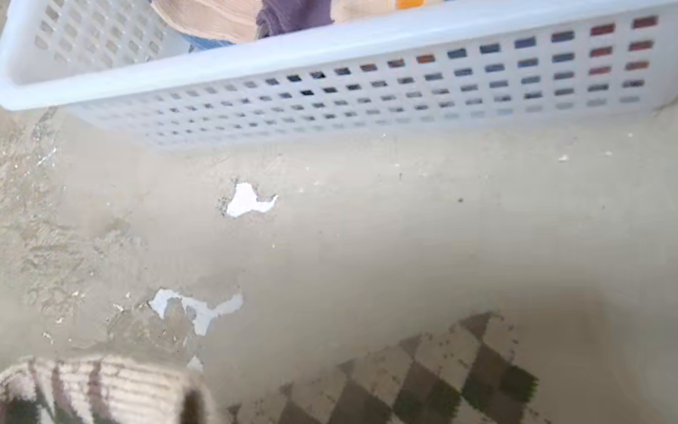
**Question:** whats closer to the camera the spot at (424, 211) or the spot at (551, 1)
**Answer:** the spot at (551, 1)

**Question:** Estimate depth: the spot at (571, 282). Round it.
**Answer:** 10 inches

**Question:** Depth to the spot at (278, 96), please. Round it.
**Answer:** 11 inches

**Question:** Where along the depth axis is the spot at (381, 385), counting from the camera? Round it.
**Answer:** 10 inches

